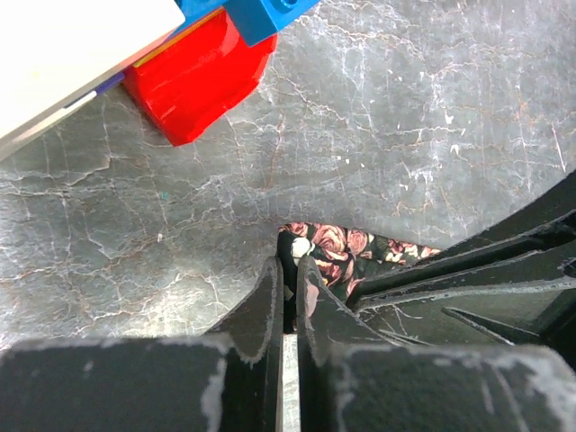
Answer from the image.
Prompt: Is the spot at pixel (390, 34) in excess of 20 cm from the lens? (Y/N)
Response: Y.

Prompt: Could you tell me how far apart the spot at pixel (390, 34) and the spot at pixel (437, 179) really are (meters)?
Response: Approx. 0.112 m.

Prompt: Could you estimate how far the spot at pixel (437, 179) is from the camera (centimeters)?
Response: Approx. 29.7 cm.

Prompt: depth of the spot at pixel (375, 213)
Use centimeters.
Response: Approx. 25.6 cm.

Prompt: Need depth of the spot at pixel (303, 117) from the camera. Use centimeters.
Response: Approx. 21.7 cm.

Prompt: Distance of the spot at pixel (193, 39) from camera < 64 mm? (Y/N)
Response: N.

